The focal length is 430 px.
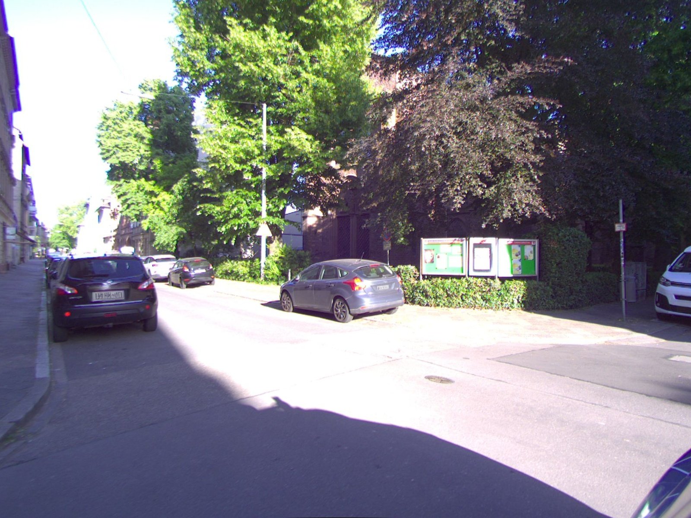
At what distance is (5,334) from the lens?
7855 mm

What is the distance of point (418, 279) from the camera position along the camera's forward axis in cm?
1310

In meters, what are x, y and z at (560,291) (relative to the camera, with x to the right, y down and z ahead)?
(6.18, 0.90, 12.41)

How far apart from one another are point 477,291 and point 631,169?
19.2ft

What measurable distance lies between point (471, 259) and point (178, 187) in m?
24.8

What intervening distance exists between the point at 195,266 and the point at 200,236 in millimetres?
14121

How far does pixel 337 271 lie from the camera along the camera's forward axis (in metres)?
10.8

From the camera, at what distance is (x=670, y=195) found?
46.5 feet

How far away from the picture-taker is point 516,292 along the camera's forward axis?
1211cm

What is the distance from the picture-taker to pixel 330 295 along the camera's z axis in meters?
10.8

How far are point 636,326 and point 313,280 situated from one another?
25.0 feet

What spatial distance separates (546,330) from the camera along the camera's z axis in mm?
9251

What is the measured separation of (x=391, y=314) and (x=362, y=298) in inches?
54.8

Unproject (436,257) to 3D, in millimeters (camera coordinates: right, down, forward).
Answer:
(2763, -30, 13052)

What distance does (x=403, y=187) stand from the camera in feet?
54.2

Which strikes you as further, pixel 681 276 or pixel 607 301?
pixel 607 301

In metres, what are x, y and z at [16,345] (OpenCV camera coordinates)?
(-5.35, 1.35, 6.91)

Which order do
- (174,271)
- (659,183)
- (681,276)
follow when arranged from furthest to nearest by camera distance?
1. (174,271)
2. (659,183)
3. (681,276)

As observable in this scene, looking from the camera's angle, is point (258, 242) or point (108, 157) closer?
point (108, 157)

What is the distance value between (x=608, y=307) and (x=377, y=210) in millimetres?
9849

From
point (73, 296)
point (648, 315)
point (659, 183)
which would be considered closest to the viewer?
point (73, 296)

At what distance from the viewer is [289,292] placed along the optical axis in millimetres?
12463

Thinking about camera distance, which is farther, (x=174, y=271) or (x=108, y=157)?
(x=108, y=157)
